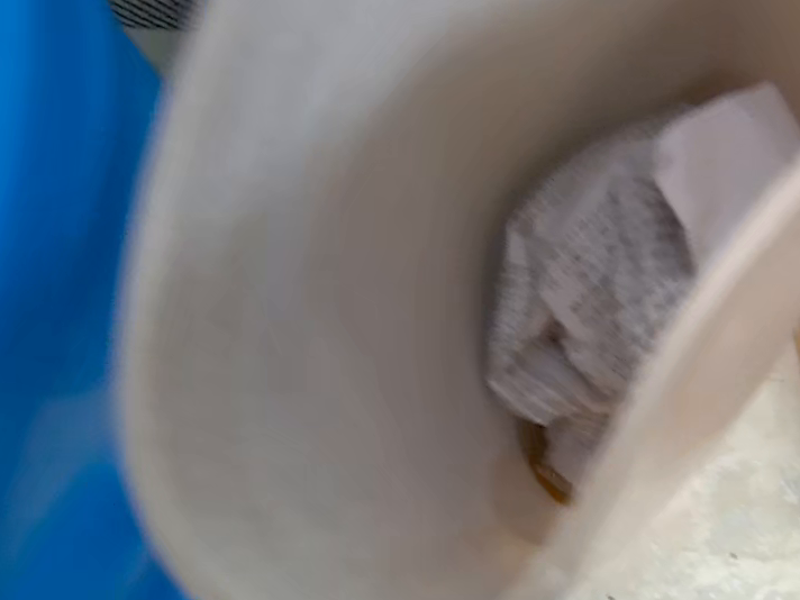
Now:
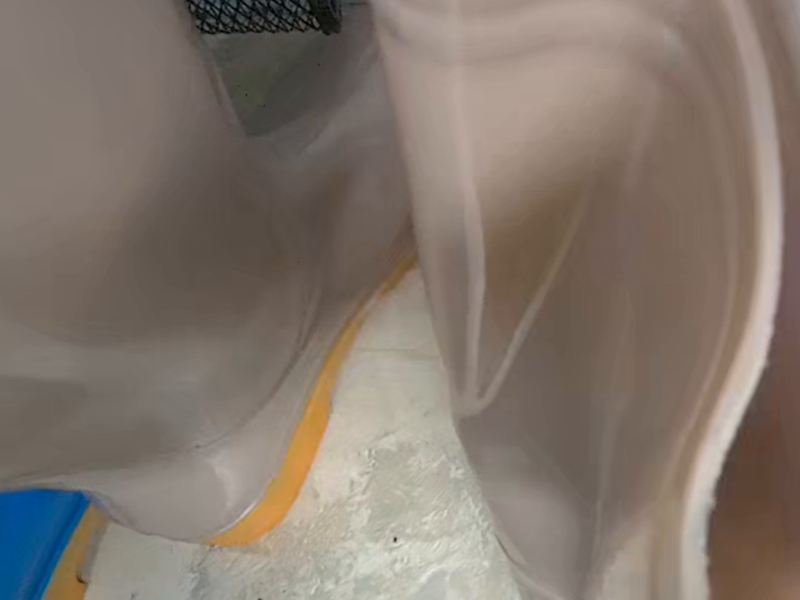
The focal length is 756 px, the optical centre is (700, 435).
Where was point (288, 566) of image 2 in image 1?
[636, 570]
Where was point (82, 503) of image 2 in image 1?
hidden
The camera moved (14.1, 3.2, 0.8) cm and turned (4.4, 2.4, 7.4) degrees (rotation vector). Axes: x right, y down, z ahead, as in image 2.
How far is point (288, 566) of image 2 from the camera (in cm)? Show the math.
Same point in image 1: (636, 570)
Lens distortion: small, but non-square pixels can throw off triangulation
Estimated depth: about 32.0 cm
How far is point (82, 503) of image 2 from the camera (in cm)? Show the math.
Same point in image 1: hidden, so can't triangulate
Estimated depth: about 29.6 cm
